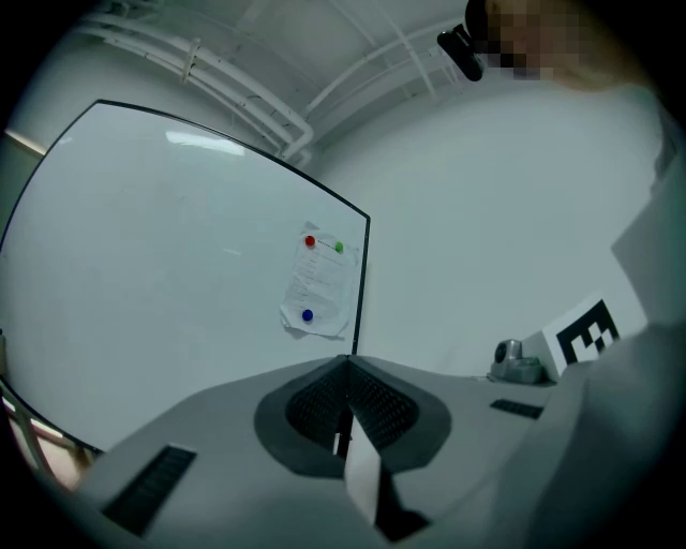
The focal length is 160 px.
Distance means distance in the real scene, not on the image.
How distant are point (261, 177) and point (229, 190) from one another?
9.7 centimetres

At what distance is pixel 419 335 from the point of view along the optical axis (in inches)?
21.13

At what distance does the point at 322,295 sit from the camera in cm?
44.0

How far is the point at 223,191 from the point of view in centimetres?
30.8

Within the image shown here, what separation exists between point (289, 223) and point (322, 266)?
14.8 cm

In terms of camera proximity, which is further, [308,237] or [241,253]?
[308,237]

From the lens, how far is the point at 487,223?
0.49 metres

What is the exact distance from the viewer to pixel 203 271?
0.27 meters

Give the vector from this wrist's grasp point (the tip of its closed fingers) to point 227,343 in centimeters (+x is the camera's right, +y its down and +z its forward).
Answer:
(-24.6, 8.7, 16.6)

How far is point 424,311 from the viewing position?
55.6 cm

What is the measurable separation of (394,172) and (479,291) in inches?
33.72

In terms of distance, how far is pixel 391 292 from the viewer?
667 millimetres

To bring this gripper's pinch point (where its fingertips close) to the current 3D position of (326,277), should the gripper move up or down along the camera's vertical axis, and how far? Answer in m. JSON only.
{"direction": "up", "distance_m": 0.048}

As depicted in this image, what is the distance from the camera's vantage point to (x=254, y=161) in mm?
365

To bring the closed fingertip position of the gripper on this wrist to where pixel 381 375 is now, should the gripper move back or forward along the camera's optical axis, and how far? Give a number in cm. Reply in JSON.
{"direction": "back", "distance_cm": 3.2}

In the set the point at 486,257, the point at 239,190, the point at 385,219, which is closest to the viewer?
the point at 239,190

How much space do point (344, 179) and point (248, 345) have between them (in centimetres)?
136.6

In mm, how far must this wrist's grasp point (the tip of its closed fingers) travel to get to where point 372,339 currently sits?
588

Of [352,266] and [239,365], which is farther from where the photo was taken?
[352,266]

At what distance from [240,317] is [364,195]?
1.00 meters

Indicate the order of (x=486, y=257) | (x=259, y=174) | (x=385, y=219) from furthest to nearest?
(x=385, y=219) > (x=486, y=257) > (x=259, y=174)

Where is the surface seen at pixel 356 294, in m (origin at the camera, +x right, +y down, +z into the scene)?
(0.040, 0.062, 0.522)

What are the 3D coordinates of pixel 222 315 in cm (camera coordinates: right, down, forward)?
(-24.8, 8.3, 28.0)

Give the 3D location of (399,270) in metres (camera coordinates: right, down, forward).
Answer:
(0.239, -0.020, 0.679)

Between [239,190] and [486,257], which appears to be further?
[486,257]

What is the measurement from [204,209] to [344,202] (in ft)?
1.44

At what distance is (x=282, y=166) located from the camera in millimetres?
421
